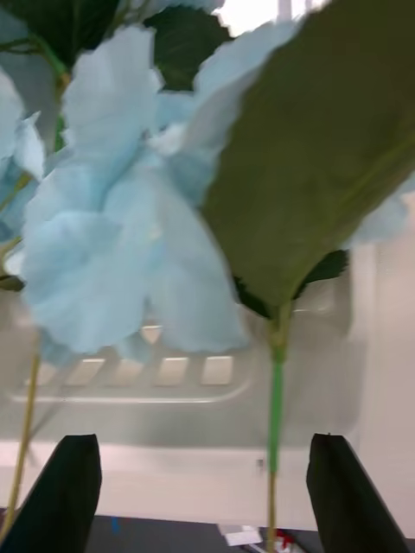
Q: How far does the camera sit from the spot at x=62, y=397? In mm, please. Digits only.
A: 293
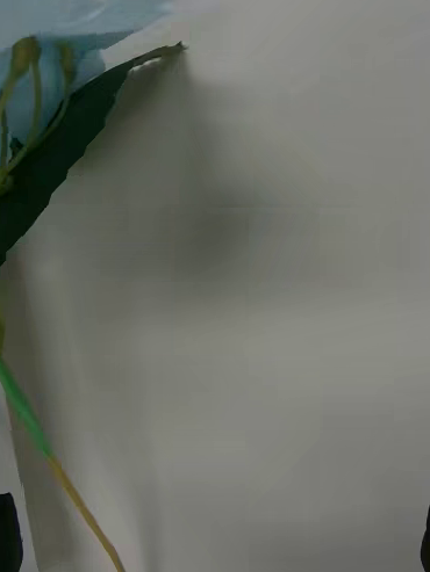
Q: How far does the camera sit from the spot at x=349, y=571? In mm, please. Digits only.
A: 191
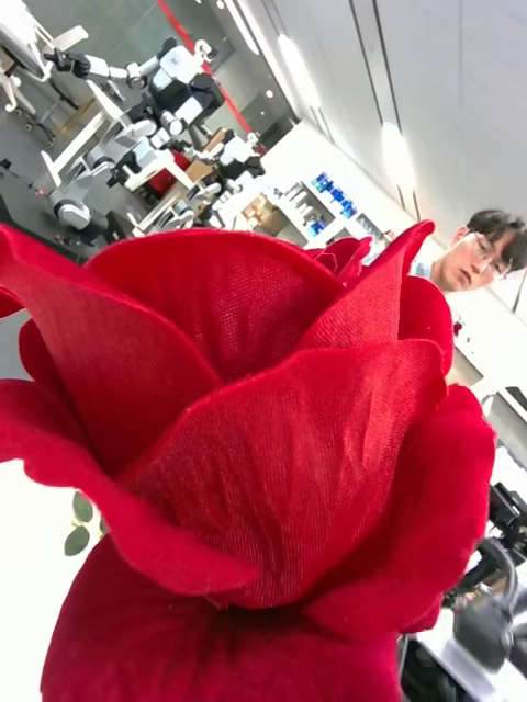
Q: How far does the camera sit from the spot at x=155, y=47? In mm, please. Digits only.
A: 5179
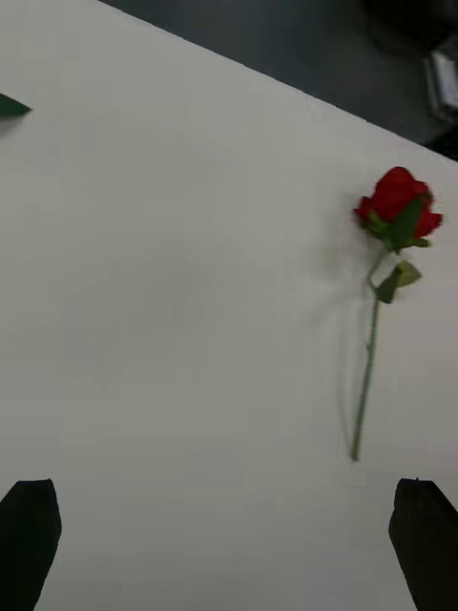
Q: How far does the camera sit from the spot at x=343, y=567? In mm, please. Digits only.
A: 319
